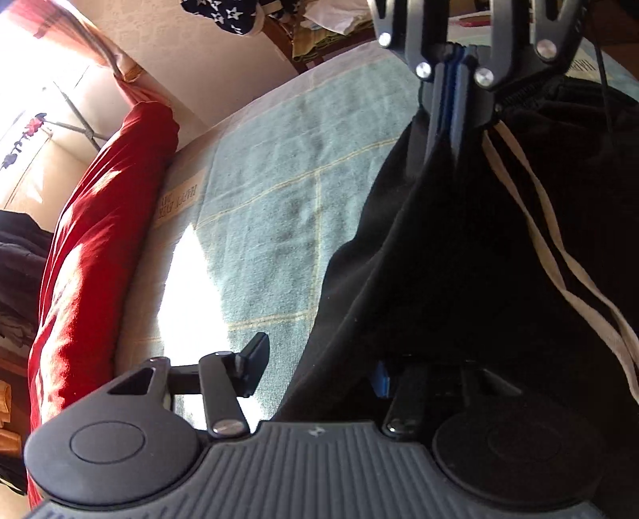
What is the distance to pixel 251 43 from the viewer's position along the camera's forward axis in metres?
1.06

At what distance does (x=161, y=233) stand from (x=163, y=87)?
1.43 metres

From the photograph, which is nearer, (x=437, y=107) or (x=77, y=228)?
(x=437, y=107)

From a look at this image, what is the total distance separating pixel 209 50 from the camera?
107.9 centimetres

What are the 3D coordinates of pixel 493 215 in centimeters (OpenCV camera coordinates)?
(11.5, -3.5, 16.7)

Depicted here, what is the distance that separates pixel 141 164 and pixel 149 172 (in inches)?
0.94

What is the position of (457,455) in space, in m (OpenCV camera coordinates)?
(0.028, 0.037, 0.046)

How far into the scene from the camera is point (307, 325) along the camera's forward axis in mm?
225

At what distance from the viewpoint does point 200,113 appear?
4.795 feet

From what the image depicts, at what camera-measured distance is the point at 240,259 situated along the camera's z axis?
0.989 feet

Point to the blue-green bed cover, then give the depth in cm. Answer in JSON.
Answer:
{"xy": [280, 191], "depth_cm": 31.7}

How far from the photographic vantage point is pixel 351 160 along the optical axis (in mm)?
280

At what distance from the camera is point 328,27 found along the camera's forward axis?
0.70 m

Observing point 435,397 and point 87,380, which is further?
point 87,380

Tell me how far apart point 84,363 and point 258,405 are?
0.30 metres

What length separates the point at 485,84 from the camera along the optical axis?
0.08m

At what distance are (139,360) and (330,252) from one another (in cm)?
29.7

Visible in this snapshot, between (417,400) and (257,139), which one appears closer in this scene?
(417,400)
